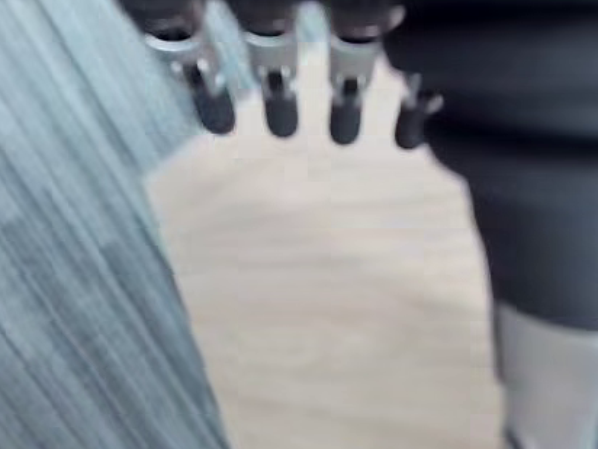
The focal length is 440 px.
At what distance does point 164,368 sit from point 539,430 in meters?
0.59

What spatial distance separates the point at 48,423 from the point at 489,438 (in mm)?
488

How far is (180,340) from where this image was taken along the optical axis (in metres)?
0.62

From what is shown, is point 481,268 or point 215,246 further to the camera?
point 215,246

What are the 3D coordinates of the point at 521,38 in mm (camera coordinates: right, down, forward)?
(19, -16, 36)

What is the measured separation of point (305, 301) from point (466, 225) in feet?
0.56

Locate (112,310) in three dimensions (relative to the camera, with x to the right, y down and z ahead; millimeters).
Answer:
(-231, 105, 581)

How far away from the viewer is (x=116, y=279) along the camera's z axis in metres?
0.59

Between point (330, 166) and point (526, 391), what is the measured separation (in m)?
0.23

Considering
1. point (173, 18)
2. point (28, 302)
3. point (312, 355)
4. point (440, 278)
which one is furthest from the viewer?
point (28, 302)

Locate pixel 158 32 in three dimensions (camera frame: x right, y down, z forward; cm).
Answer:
(-3.6, -5.0, 11.7)

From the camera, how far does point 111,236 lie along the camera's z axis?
1.945 feet

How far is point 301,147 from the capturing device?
305mm

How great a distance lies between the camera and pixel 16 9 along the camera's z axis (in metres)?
0.57

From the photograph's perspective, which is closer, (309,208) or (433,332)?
(433,332)

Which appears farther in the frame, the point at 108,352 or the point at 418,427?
the point at 108,352

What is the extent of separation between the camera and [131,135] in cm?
62.7

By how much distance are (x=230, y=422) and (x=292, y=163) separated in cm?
39.1

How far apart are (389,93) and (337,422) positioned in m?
0.27

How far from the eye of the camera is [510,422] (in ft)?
0.25

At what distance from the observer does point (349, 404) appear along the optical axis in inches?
13.78

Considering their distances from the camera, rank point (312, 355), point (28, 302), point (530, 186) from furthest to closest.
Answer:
point (28, 302) > point (312, 355) > point (530, 186)

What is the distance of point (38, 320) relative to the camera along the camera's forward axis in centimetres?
53.7
